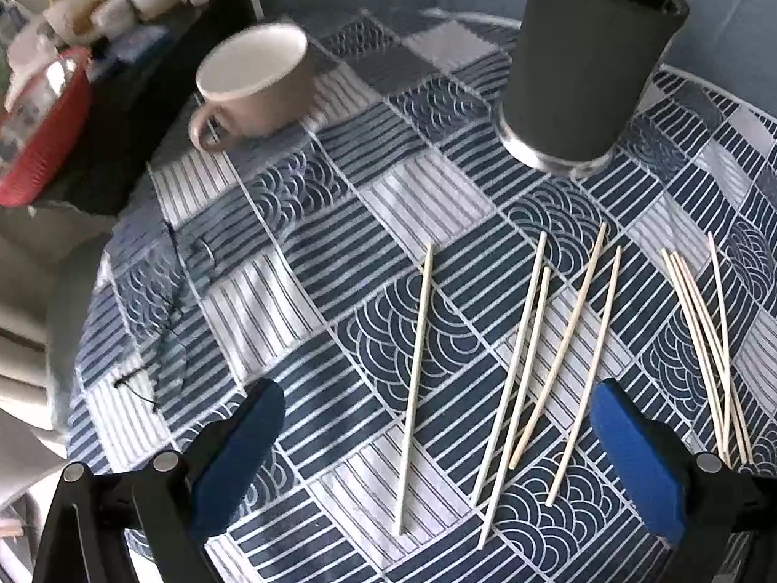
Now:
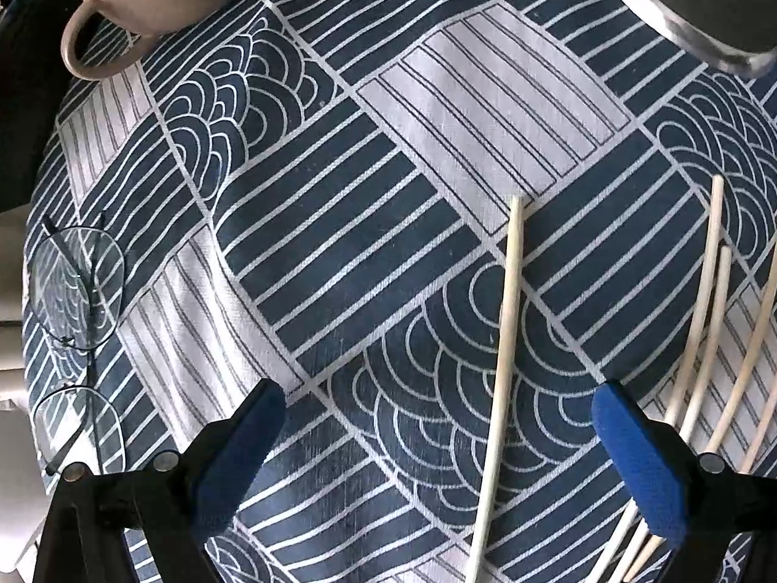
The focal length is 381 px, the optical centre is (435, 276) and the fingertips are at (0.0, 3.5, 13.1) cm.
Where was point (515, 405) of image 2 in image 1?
[428, 339]
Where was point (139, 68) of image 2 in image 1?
[224, 153]
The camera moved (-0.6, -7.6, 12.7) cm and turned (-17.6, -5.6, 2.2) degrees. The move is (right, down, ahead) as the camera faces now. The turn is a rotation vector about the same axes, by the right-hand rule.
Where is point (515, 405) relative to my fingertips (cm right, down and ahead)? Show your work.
Match in image 1: (428, 339)
Lens distortion: small
With the camera's turn undone = (428, 339) rotated by (17.6, 5.6, -2.2) degrees = (466, 220)
Shift in y = 220 - 405 = -185 px
Pixels from centre = 220 - 276 = -56 px
Depth = (focal length * move down - pixels from centre * move ahead) / shift = (381 * (-7.6) - (-56) * 12.7) / (-185) = (-2895.6 - (-711.2)) / (-185) = -2184.4 / (-185) = 11.8 cm
Right of the camera ~ 2.6 cm
Down from the camera ~ 4.2 cm
From the fingertips = (right, down, depth) - fingertips = (2.6, 4.2, 11.8) - (0.0, 3.5, 13.1) = (2.6, 0.7, -1.3) cm
Between the fingers? maybe
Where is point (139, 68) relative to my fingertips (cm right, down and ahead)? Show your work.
Match in image 1: (224, 153)
Lens distortion: too large to triangulate
Estimated depth ~ 13.7 cm
Right of the camera ~ -16.3 cm
Down from the camera ~ -11.5 cm
From the fingertips = (right, down, depth) - fingertips = (-16.3, -11.5, 13.7) - (0.0, 3.5, 13.1) = (-16.3, -15.0, 0.6) cm
Between the fingers? no
